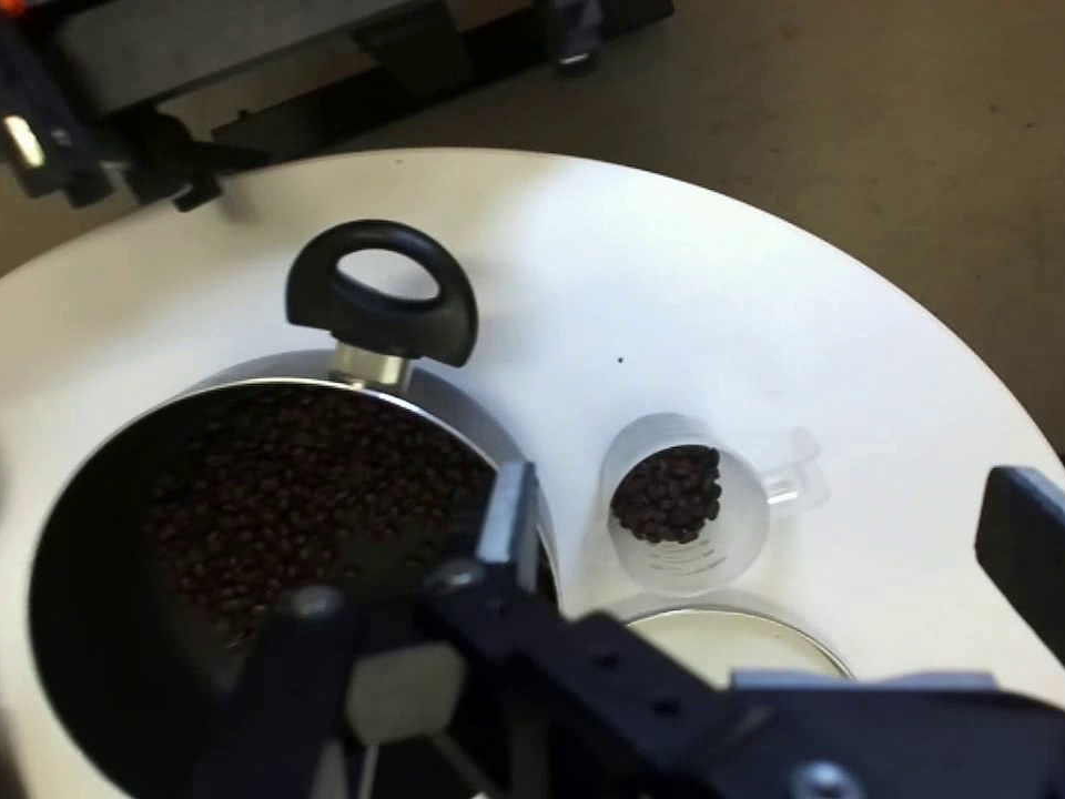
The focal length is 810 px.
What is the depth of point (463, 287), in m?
0.353
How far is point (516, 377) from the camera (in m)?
0.474
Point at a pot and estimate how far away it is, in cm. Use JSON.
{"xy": [135, 664], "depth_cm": 45.5}
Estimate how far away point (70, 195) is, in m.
0.298
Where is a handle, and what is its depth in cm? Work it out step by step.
Position in the image: (406, 329)
Endpoints: (294, 262), (477, 312)
Span in pixels = sqrt((477 - 294)**2 + (312 - 262)**2) = 190 px
Actual span ~ 8.0 cm
Depth = focal length * actual span / span in pixels = 810 * 8.0 / 190 = 34.1 cm
